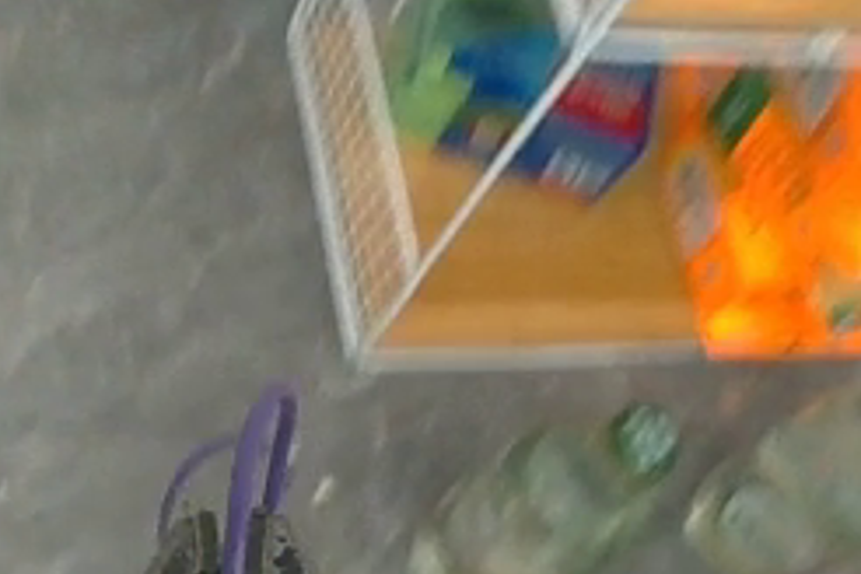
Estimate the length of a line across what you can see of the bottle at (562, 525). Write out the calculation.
Actual size ≈ 5.8 cm
Opposite edges: (507, 452), (598, 572)
Size in pixels = √((598 − 507)² + (572 − 452)²) = 151 px
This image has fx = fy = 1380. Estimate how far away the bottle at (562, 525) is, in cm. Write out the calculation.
Depth = focal length × actual size / size in pixels = 1380 × 5.8 / 151 = 53.0 cm
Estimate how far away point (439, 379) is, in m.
0.66
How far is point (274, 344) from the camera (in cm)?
64.8
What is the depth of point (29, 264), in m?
0.63
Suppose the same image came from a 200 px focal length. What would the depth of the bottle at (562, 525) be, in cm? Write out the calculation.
Depth = focal length × actual size / size in pixels = 200 × 5.8 / 151 = 7.7 cm
